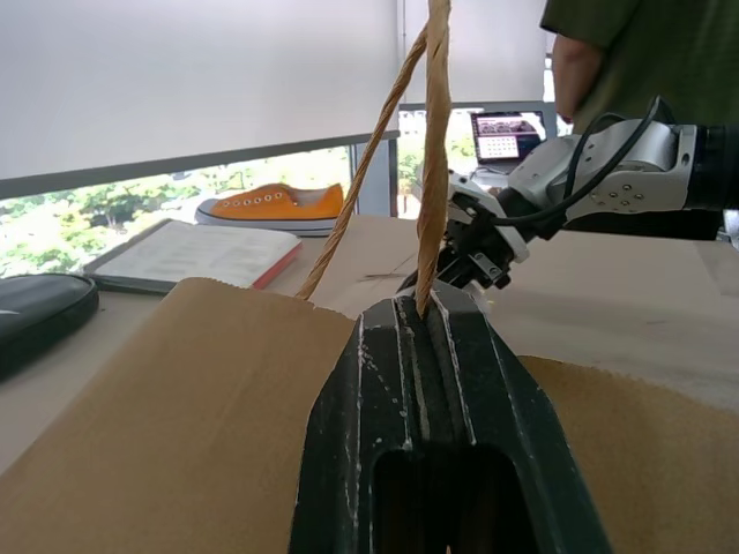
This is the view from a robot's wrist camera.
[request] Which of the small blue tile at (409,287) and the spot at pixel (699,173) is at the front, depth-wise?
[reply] Not in frame.
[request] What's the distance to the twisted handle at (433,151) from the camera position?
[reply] 7.4 cm.
